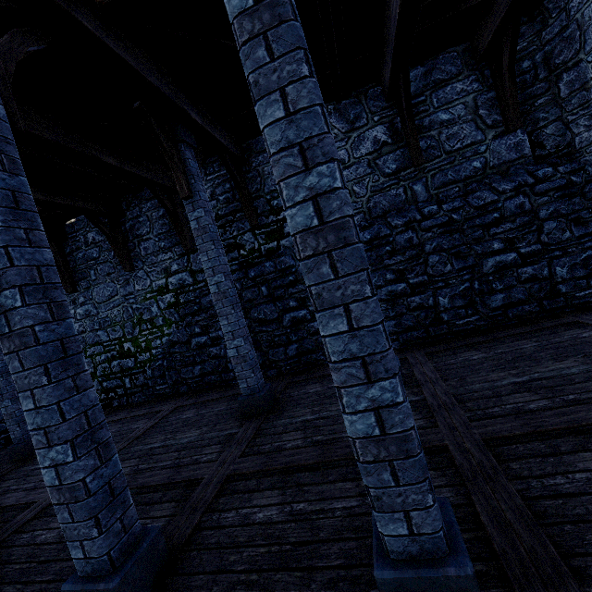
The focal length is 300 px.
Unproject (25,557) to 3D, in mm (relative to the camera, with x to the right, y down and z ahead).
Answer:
(-3106, 3000, 3398)

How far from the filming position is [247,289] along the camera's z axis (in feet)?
25.2

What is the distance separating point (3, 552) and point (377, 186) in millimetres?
8576

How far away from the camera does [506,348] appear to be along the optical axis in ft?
16.8

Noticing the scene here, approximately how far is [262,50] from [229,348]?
4.63 m

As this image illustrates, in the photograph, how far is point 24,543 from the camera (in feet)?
12.1

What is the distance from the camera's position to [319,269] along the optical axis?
1656mm

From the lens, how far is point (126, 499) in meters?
2.52

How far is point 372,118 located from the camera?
680cm

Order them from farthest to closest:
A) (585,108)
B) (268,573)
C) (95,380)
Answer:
(95,380) > (585,108) > (268,573)

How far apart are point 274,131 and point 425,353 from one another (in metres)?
5.52

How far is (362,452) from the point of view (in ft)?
5.60

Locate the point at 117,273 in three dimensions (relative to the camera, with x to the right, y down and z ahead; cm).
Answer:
(-536, -68, 891)

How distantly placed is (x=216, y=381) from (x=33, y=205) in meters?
6.49

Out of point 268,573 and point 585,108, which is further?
point 585,108

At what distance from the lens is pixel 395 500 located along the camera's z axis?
5.54ft

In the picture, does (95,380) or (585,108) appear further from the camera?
(95,380)

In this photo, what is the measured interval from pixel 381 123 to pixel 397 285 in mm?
3722

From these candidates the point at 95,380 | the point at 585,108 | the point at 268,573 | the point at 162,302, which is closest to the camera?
the point at 268,573

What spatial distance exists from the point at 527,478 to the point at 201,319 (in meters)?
7.54

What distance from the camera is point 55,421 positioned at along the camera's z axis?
223 centimetres

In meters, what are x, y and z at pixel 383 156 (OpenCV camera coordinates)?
(2.02, -3.21, 6.83)

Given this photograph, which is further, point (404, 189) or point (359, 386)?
point (404, 189)
